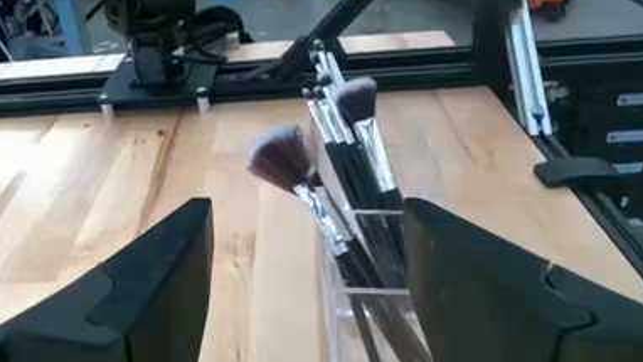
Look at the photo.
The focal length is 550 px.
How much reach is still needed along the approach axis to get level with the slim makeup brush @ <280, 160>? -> 15.5 centimetres
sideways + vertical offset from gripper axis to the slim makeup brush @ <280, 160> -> left: 0.1 centimetres, down: 5.2 centimetres
